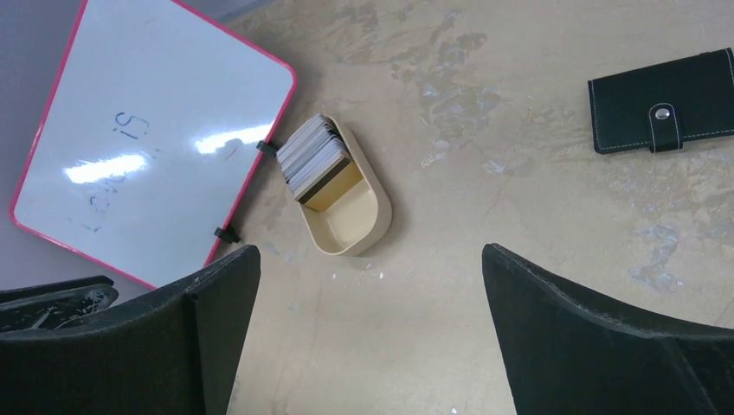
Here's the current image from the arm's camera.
Prompt: If you measured from the camera, would the spot at column 44, row 54 or the spot at column 372, row 117 be closer?
Response: the spot at column 372, row 117

Prompt: the camera and the spot at column 396, row 206 less than 370 mm apart? (Y/N)
Response: N

Prompt: distance from camera to the spot at column 348, row 382, in mm?
Response: 457 mm

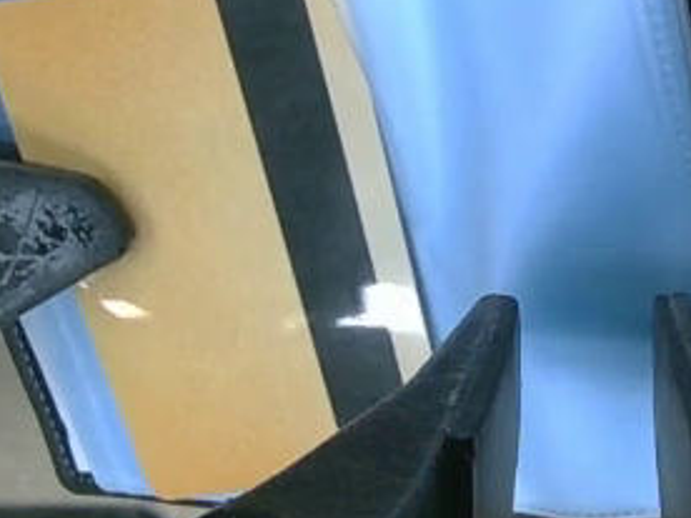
Prompt: If you measured from the camera, would the spot at column 617, row 33 or the spot at column 179, row 241 be closer?
Response: the spot at column 617, row 33

Prompt: the camera and the spot at column 229, row 196 less than 330 mm apart? (Y/N)
Response: Y

Prompt: distance from camera to the spot at column 629, row 429, in mm?
Response: 158 mm

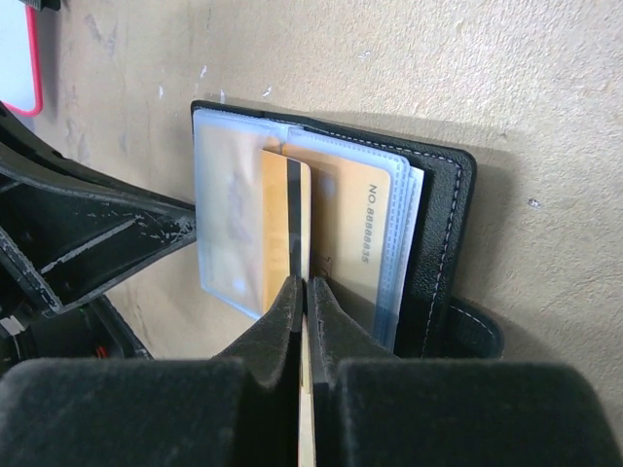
Prompt: If you measured from the camera, would the spot at column 82, row 35 or the spot at column 511, row 315 be closer?
Response: the spot at column 511, row 315

Prompt: the camera and the spot at column 455, row 343 less than 70 mm apart? (Y/N)
Response: N

Prompt: distance from camera to the spot at column 466, row 267, in mm?
Response: 125 mm

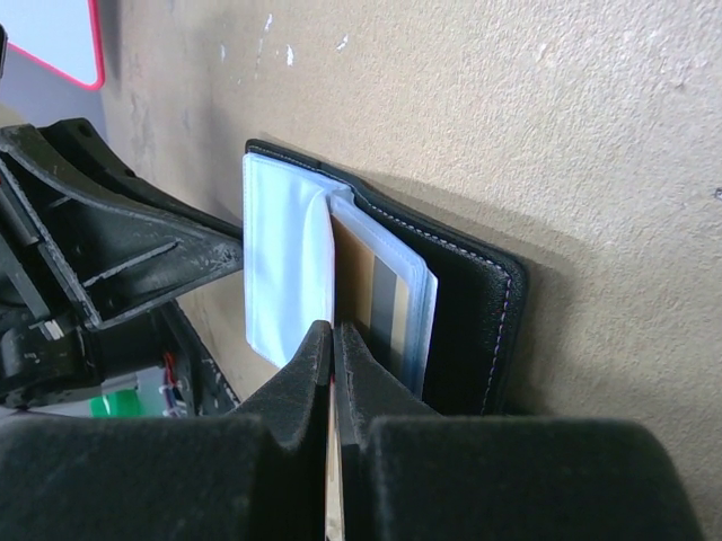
Prompt: If you measured from the camera, would the spot at column 209, row 61 or the spot at column 378, row 263 be closer?
Response: the spot at column 378, row 263

Prompt: the camera and the spot at column 225, row 68 less than 500 mm apart? (Y/N)
Response: Y

Prompt: distance from camera to the spot at column 47, row 189, in mm?
Response: 218 mm

